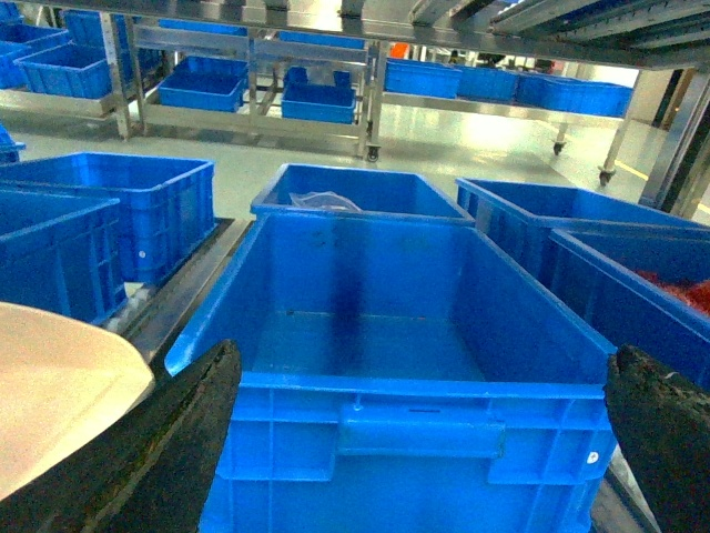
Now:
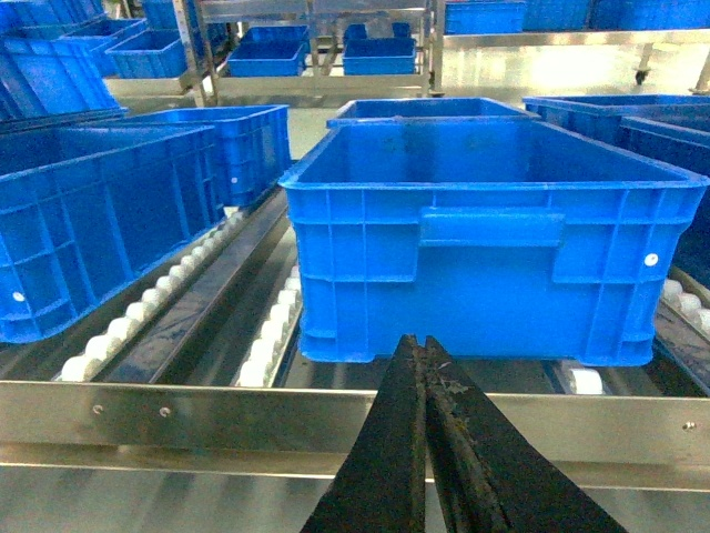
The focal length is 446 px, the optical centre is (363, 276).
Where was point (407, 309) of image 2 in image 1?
[321, 506]
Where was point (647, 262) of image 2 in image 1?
[588, 461]
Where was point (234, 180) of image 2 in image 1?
[142, 254]
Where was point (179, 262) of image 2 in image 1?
hidden
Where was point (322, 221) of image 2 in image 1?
hidden
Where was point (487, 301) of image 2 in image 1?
[414, 499]
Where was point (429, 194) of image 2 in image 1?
[352, 395]
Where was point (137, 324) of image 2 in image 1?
out of view
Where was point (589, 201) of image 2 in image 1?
[532, 406]
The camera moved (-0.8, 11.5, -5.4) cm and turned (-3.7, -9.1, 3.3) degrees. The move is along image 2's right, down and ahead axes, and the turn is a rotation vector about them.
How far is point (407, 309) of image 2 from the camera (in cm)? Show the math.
Same point in image 1: (321, 506)
Lens distortion: small
Without the rotation = (321, 506) rotated by (3.7, 9.1, -3.3) degrees = (404, 471)
Shift in y = 471 − 309 = 162 px
Pixels from centre = 471 − 276 = 195 px
Depth = (focal length × move down − pixels from centre × move ahead) ÷ shift = (446 × 11.5 − 195 × (-5.4)) ÷ 162 = (5129 − (-1053)) ÷ 162 = 6182 ÷ 162 = 38.2 cm
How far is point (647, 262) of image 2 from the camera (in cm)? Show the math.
Same point in image 1: (588, 461)
Lens distortion: small
Without the rotation = (588, 461) rotated by (3.7, 9.1, -3.3) degrees = (689, 429)
Shift in y = 429 − 262 = 167 px
Pixels from centre = 429 − 276 = 153 px
Depth = (focal length × move down − pixels from centre × move ahead) ÷ shift = (446 × 11.5 − 153 × (-5.4)) ÷ 167 = (5129 − (-826.2)) ÷ 167 = 5955.2 ÷ 167 = 35.7 cm
